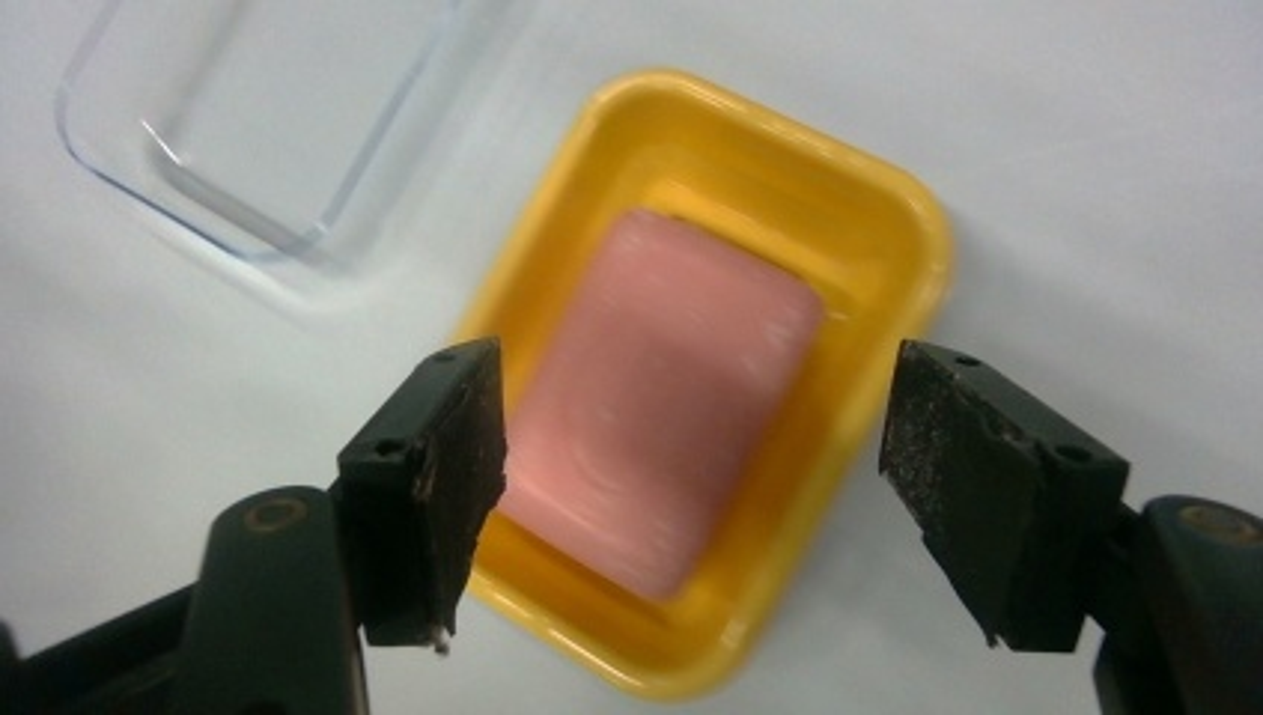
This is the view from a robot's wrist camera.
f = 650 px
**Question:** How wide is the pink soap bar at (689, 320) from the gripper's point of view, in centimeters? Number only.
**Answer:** 4.8

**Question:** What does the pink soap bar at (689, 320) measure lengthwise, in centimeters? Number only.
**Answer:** 7.6

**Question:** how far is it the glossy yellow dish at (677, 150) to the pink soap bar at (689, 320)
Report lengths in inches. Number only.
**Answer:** 2.1

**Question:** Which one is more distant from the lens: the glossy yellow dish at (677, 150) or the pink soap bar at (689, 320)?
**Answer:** glossy yellow dish

